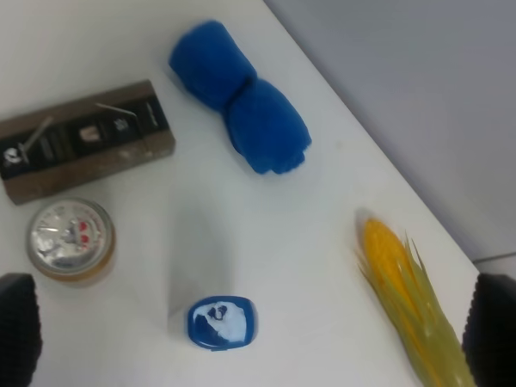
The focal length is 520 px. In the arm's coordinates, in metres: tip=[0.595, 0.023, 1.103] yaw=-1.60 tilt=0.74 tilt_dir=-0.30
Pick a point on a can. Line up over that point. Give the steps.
Can: at (70, 234)
Spot straight below the gripper: (147, 346)
Error right in the image ≈ -0.067 m
Error up in the image ≈ 0.080 m
Image right, in the arm's axes = (cos(yaw), sin(yaw)) = (cos(-1.60), sin(-1.60)) = (-0.029, -1.000)
Image up, in the arm's axes = (-sin(yaw), cos(yaw)) = (1.000, -0.029)
Move = error right × image right + error up × image up = -0.067 × (-0.029, -1.000) + 0.080 × (1.000, -0.029) = (0.082, 0.065) m
Goal = tip + move = (0.595, 0.023) + (0.082, 0.065) = (0.677, 0.088) m
Distance to move = √(0.082² + 0.065²) = 0.105 m
Lined up to begin with (within 0.02 m)? 0.105 ≥ 0.02, so no
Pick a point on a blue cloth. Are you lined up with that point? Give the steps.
Blue cloth: at (267, 129)
Spot straight below the gripper: (147, 346)
Error right in the image ≈ 0.097 m
Error up in the image ≈ 0.193 m
Image right, in the arm's axes = (cos(yaw), sin(yaw)) = (cos(-1.60), sin(-1.60)) = (-0.029, -1.000)
Image up, in the arm's axes = (-sin(yaw), cos(yaw)) = (1.000, -0.029)
Move = error right × image right + error up × image up = 0.097 × (-0.029, -1.000) + 0.193 × (1.000, -0.029) = (0.190, -0.103) m
Goal = tip + move = (0.595, 0.023) + (0.190, -0.103) = (0.785, -0.080) m
Distance to move = √(0.190² + (-0.103)²) = 0.216 m
Lined up (within 0.02 m)? 0.216 ≥ 0.02, so no
